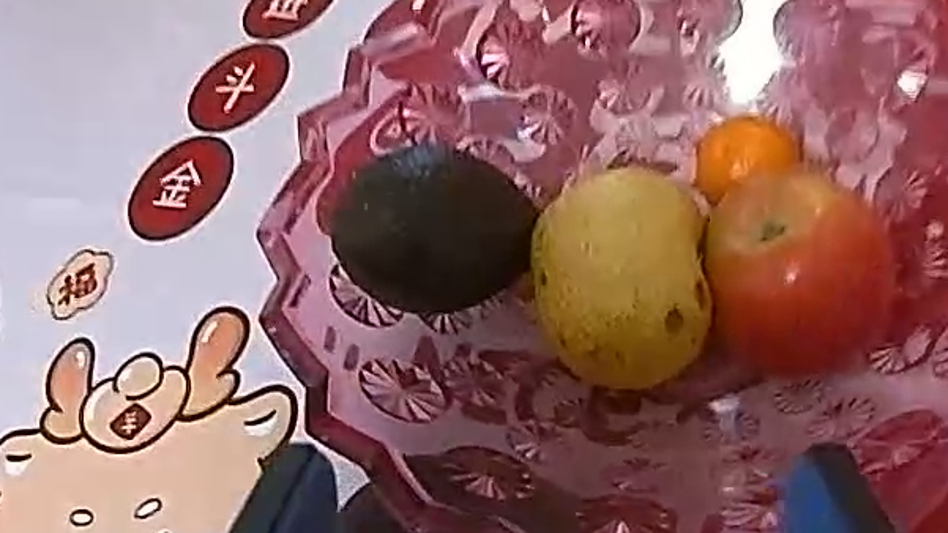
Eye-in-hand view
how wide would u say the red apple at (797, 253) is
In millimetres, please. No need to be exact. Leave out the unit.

59

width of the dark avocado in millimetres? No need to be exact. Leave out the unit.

65

